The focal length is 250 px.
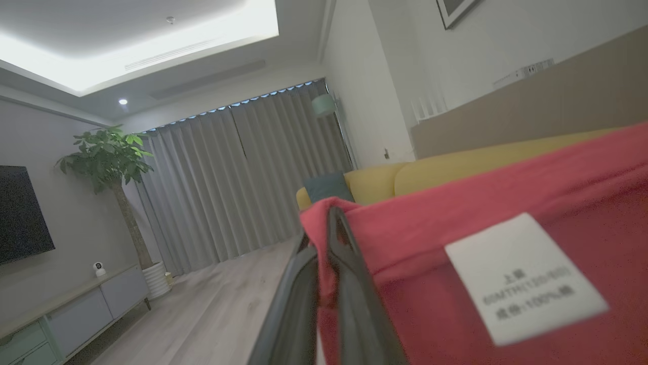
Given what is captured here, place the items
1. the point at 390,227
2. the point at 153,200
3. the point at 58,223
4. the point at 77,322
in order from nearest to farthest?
the point at 390,227 → the point at 77,322 → the point at 58,223 → the point at 153,200

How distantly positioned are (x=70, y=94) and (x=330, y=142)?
2.96m

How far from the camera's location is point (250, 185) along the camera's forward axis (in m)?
3.55

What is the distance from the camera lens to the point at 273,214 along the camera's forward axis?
11.853 feet

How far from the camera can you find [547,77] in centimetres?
76.4

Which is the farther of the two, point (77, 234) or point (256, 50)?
point (256, 50)

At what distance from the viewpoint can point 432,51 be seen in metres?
1.66

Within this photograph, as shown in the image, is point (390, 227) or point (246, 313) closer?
point (390, 227)

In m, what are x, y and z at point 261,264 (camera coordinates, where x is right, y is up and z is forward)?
(-0.689, -0.829, 2.780)

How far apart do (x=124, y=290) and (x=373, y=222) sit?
9.697 ft

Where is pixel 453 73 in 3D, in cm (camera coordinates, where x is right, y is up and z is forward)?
(81.9, 73.8, 153.5)

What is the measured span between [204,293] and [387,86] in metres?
2.53

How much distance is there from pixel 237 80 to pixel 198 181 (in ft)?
4.90

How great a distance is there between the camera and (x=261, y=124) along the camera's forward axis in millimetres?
3527

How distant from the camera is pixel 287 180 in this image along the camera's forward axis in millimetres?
3612

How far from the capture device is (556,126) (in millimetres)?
785

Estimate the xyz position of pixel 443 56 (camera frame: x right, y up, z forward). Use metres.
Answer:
(0.773, 0.859, 1.563)

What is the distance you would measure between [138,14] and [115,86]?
3.426 feet

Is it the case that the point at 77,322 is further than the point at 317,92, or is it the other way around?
the point at 317,92

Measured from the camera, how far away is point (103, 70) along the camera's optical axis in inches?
97.95

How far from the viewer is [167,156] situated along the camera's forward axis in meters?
3.38

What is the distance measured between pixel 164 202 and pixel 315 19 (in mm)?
3011

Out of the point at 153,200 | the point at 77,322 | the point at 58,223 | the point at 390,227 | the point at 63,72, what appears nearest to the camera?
the point at 390,227
